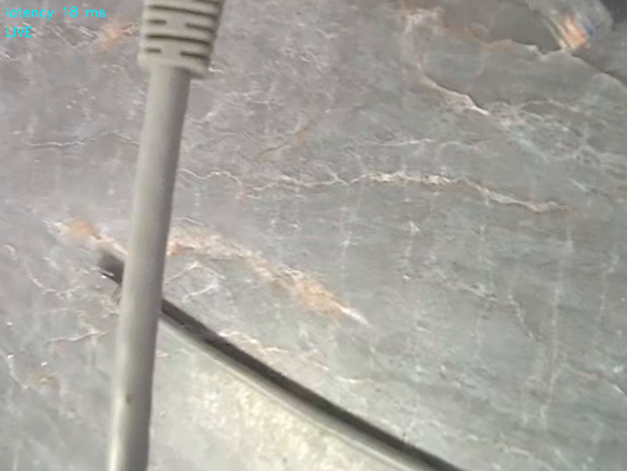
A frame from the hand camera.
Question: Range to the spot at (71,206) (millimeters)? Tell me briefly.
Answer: That's 318 millimetres.

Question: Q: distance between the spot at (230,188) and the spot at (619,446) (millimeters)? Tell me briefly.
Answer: About 150 millimetres, straight-line.

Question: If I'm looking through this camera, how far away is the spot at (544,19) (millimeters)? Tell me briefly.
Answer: 213 millimetres from the camera.

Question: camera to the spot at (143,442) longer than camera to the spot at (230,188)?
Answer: no

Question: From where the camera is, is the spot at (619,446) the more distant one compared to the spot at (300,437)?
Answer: no

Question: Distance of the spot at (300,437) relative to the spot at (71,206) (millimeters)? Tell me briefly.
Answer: I get 164 millimetres.

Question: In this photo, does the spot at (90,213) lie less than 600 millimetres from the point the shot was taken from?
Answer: yes

